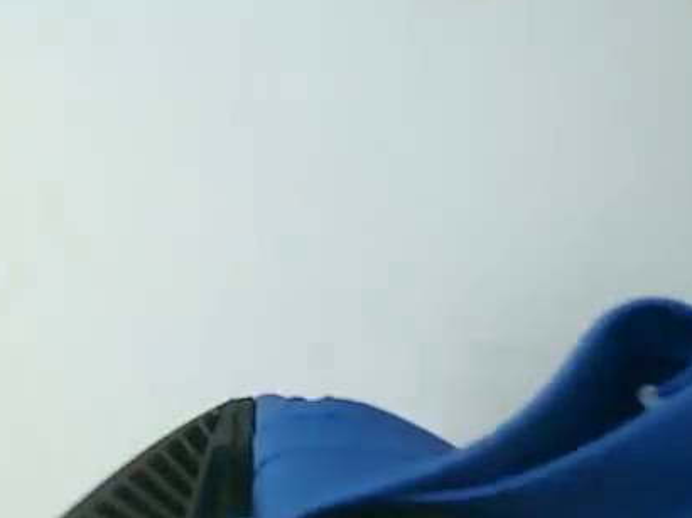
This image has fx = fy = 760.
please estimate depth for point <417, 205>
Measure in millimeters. 463
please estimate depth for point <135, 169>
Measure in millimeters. 423
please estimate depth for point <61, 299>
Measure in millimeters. 432
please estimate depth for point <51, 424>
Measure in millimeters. 450
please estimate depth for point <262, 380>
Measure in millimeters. 472
